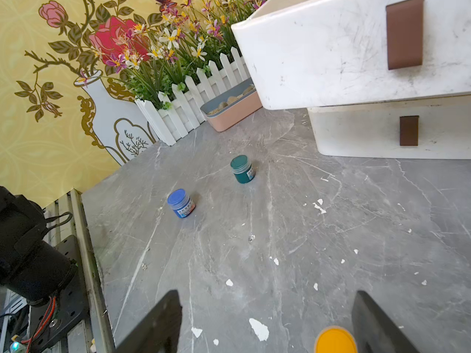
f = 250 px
Relative to the end effector, the blue can seen at (181, 203) falls on the left.
The approach depth from the fingertips to the blue can seen at (181, 203) is about 9.9 inches.
